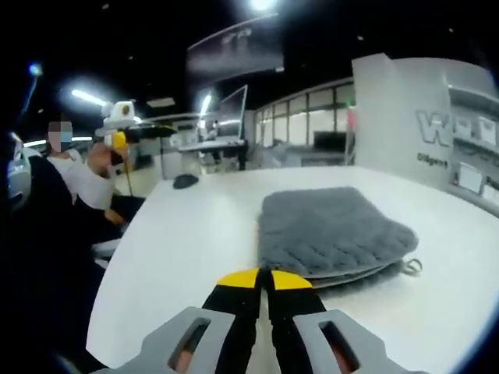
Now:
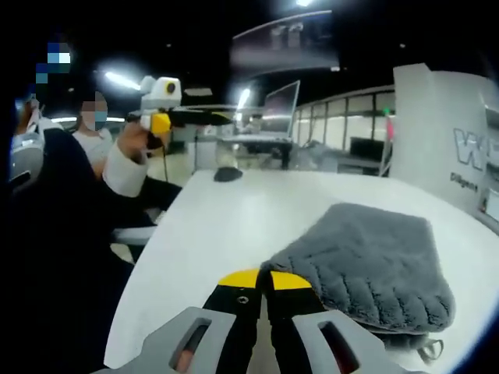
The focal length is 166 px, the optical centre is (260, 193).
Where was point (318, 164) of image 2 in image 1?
[281, 161]
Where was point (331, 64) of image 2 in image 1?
[277, 65]
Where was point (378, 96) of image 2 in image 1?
[338, 89]
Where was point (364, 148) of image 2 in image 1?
[328, 141]
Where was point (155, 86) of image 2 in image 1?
[113, 109]
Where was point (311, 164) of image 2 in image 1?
[274, 162]
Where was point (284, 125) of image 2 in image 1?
[236, 129]
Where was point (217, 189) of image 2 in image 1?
[178, 196]
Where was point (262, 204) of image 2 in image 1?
[212, 203]
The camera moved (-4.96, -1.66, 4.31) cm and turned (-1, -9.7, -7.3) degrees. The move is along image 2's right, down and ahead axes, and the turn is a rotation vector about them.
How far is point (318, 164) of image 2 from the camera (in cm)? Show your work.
Same point in image 1: (281, 161)
Lens distortion: small
Without the rotation = (281, 161) rotated by (1, 9.7, 7.3) degrees = (315, 162)
Shift in x = 315 - 318 = -3 px, too small to triangulate
Estimated depth ≈ 230.7 cm
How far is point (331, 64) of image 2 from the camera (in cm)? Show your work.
Same point in image 1: (277, 65)
Lens distortion: too large to triangulate
Estimated depth ≈ 42.9 cm
